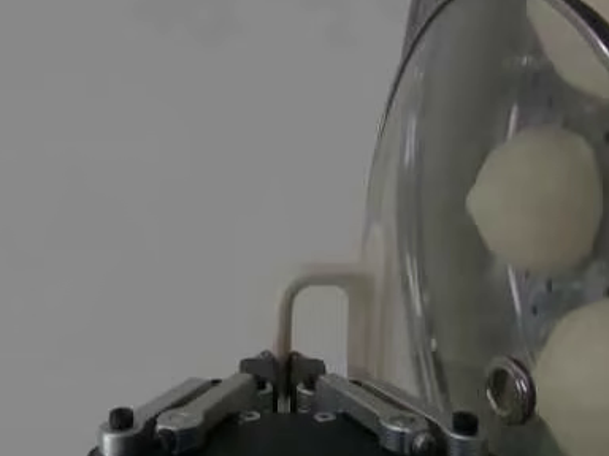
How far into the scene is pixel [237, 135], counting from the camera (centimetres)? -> 51.3 cm
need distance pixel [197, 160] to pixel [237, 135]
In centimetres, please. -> 4.6 cm
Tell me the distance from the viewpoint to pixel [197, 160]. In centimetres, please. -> 51.0 cm
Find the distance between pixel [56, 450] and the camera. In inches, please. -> 19.8 in
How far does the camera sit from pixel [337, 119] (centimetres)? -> 52.3 cm
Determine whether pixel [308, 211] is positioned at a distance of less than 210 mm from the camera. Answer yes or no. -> no
